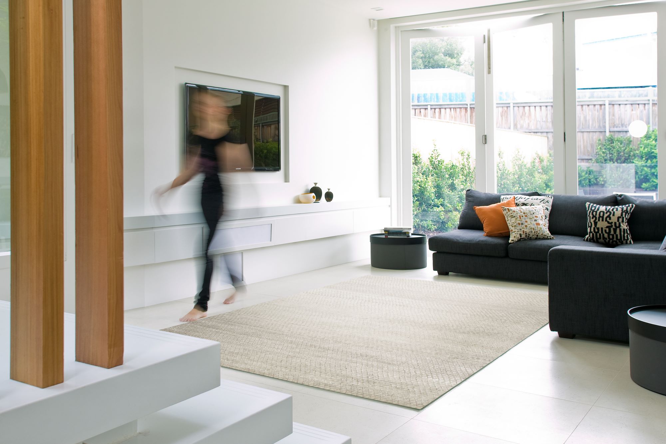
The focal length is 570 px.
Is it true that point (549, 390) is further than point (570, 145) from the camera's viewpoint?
No

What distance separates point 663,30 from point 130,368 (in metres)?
6.73

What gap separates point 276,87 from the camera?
229 inches

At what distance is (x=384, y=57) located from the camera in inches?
293

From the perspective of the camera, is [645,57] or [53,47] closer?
[53,47]

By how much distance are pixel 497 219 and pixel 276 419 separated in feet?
14.5

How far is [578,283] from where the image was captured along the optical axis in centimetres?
326

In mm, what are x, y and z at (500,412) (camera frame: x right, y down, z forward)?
(696, 793, 2359)

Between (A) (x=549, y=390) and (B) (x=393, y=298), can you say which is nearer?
(A) (x=549, y=390)

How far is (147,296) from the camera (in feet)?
14.6

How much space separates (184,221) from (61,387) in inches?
134

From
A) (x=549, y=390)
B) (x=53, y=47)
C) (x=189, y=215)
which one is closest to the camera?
(x=53, y=47)

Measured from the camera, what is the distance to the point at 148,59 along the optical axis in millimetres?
4461

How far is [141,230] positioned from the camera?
13.9 ft

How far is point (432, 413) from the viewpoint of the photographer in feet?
7.75

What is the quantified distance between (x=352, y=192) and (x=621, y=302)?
414 centimetres

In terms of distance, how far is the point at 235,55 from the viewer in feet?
17.3

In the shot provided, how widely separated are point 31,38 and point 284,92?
4828 millimetres

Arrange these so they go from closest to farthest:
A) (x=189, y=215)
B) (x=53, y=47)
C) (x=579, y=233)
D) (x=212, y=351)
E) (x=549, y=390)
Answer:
(x=53, y=47), (x=212, y=351), (x=549, y=390), (x=189, y=215), (x=579, y=233)

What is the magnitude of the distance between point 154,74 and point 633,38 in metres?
5.16

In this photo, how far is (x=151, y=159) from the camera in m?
4.52

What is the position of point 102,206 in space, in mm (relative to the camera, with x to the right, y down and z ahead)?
(-526, -35, 1292)

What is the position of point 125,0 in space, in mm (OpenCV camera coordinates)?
(-1565, -1672, 4281)
